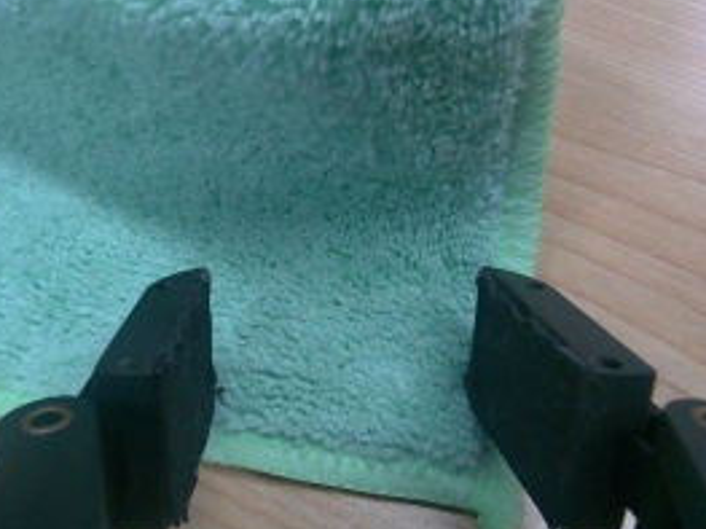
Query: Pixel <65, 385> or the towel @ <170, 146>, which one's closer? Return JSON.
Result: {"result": "pixel <65, 385>"}
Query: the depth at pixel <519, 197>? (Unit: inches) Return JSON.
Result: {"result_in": 5}
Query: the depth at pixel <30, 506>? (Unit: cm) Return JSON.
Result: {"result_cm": 5}
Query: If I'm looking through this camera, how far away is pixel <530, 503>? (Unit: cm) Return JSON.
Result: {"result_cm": 9}
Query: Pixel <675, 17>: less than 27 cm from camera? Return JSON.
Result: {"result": true}
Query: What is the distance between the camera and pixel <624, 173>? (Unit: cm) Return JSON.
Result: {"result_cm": 14}
